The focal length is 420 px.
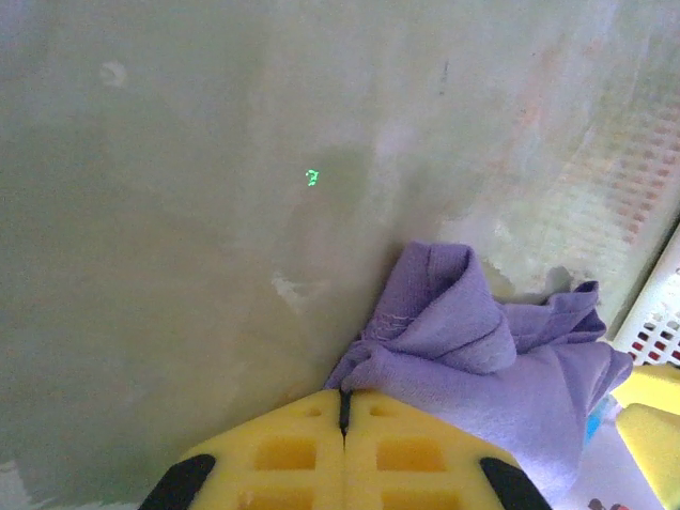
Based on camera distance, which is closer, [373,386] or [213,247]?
[213,247]

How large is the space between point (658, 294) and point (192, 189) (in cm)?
42.9

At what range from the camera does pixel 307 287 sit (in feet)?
0.246

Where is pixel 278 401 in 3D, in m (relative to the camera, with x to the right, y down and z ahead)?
(-0.012, 0.029, 0.084)

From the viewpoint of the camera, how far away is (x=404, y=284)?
0.089 m

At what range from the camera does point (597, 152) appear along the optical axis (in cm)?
14.9

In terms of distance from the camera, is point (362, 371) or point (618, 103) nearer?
point (362, 371)

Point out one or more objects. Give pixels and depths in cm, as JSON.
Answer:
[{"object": "lavender t-shirt", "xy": [479, 361], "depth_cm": 10.0}]

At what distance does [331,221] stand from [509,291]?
0.100 m

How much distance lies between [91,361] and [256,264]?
2.5cm

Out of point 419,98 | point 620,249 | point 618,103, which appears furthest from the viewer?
point 620,249

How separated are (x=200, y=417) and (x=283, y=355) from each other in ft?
0.058

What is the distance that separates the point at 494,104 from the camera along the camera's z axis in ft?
0.297

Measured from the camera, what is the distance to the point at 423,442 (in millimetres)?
70

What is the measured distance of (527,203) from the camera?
126 mm

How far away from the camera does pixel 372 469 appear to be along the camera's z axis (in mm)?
60

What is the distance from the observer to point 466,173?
0.311 feet

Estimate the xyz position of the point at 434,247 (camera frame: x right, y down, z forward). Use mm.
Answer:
(20, -2, 89)
